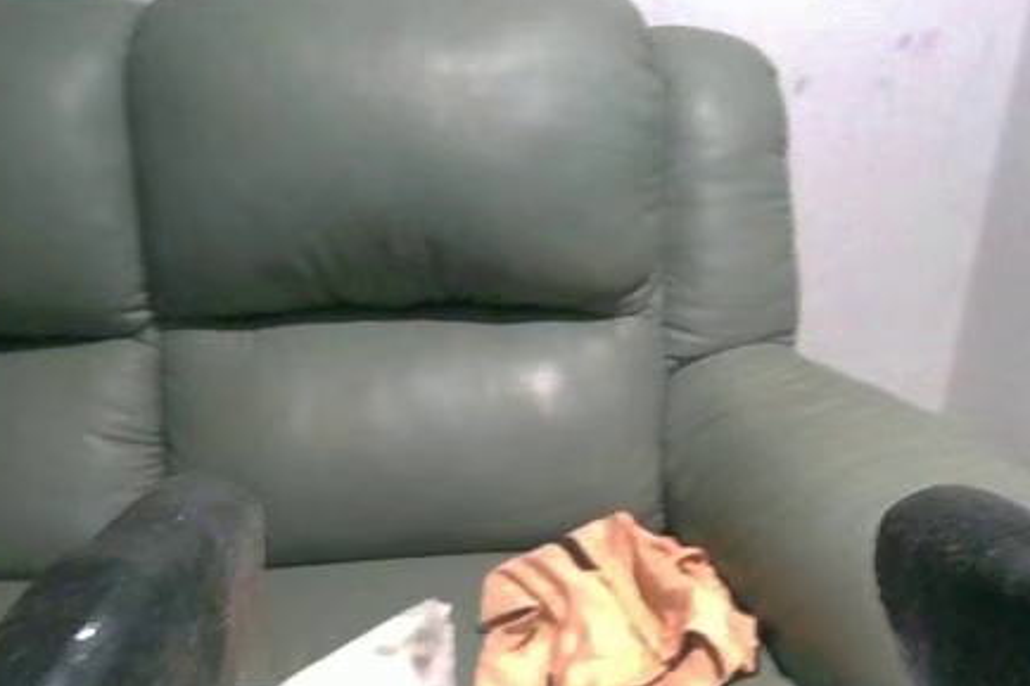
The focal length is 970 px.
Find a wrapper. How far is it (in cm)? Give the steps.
Pixel: (601, 615)
Edge pixels: (482, 603), (758, 635)
Apparent size = sqrt((758 - 482)**2 + (635 - 603)**2) = 278 px
Real size ~ 23.6 cm
Depth = focal length * real size / apparent size = 970 * 23.6 / 278 = 82.3 cm
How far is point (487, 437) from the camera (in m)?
0.957
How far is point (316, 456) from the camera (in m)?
0.941
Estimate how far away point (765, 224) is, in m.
1.042
